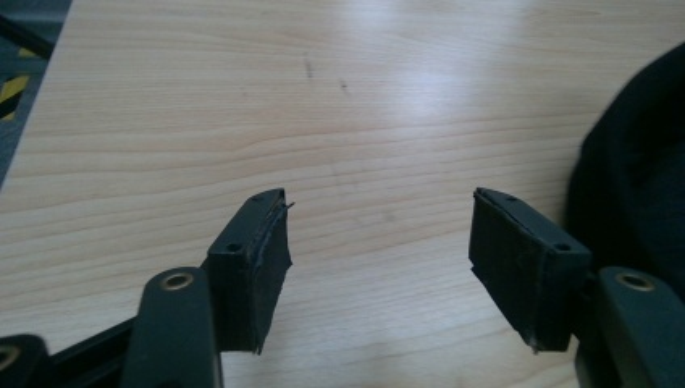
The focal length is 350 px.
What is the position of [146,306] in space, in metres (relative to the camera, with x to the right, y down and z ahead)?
(-0.034, 0.019, 0.061)

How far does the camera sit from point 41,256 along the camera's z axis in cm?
13.7

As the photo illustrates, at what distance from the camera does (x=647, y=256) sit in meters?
0.119

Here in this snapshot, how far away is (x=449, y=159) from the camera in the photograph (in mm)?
203

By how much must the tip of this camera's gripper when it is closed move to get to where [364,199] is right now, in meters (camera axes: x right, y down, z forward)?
(0.001, 0.001, 0.065)

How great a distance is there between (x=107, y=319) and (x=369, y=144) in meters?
0.145

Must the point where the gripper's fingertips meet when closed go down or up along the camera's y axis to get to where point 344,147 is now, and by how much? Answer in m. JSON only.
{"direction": "up", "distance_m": 0.028}

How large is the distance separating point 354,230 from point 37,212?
0.136 metres

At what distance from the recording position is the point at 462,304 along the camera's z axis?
0.492ft

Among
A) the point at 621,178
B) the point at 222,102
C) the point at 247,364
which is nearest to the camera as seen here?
the point at 247,364

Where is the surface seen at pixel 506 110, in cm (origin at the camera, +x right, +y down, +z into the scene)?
(11.3, -5.8, 24.1)

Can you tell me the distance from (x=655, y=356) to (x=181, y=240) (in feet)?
0.495

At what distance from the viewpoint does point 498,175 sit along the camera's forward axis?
20.1 centimetres

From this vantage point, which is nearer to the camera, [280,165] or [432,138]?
[280,165]

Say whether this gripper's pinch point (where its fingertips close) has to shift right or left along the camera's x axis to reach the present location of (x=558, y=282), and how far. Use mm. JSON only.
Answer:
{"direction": "right", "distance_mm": 33}

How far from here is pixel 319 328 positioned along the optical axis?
13.6 cm

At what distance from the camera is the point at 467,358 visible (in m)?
0.137

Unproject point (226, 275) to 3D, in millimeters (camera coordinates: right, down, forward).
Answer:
(-23, 16, 70)

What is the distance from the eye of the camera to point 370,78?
0.240m

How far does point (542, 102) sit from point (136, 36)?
28.5 cm

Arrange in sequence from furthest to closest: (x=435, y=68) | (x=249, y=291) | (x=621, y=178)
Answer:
(x=435, y=68), (x=621, y=178), (x=249, y=291)

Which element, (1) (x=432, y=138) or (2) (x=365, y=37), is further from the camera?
(2) (x=365, y=37)

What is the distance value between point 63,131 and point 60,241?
2.59 inches

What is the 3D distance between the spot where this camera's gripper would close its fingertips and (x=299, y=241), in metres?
0.057

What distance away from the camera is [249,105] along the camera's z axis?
206mm

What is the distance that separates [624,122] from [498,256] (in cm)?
12.8

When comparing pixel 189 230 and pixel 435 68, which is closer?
pixel 189 230
